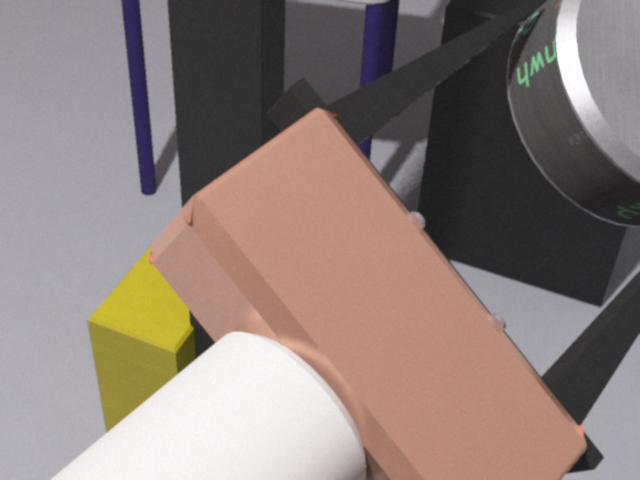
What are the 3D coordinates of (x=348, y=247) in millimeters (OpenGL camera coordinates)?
(7, -2, -242)

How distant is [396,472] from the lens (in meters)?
0.233

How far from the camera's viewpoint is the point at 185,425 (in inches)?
8.45

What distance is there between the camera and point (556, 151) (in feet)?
1.016

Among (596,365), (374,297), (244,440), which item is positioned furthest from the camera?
(596,365)

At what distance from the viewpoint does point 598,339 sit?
284 mm

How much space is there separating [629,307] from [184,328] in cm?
87.9

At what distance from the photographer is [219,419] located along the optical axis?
0.215 metres

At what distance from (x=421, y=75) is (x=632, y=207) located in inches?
3.25

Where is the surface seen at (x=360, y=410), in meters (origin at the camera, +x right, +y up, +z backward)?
(0.009, -0.040, -0.232)

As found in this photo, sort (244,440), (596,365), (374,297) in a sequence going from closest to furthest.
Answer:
(244,440) → (374,297) → (596,365)

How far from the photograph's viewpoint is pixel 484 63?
1.426m

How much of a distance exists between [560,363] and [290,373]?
97 mm

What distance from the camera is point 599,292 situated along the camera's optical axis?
5.240 ft

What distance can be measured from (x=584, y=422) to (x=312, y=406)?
4.272 ft

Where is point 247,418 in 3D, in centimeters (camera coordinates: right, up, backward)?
(-1.6, -3.9, -21.6)

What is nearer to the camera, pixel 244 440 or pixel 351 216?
pixel 244 440

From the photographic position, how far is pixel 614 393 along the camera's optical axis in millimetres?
1486

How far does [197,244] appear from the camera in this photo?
234 mm

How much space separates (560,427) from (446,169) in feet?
4.384

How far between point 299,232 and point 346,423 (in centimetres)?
4.7

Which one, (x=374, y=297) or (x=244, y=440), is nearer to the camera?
(x=244, y=440)

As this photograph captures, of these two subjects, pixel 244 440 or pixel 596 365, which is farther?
pixel 596 365
